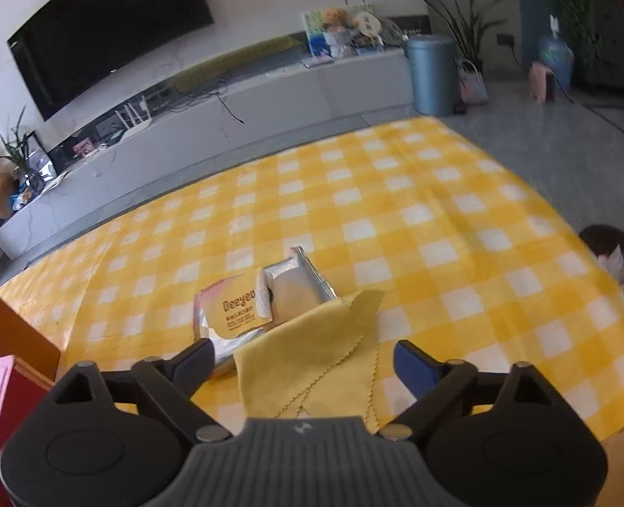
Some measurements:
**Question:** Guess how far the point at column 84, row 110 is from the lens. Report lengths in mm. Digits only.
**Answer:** 1362

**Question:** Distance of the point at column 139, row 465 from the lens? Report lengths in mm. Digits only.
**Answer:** 39

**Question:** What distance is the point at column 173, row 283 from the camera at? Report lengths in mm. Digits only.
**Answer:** 312

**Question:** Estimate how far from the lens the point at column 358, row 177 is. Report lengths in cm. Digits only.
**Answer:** 36.3

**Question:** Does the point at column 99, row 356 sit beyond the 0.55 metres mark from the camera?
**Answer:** No

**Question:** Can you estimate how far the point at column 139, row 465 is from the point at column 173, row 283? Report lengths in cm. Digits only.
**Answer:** 29.7

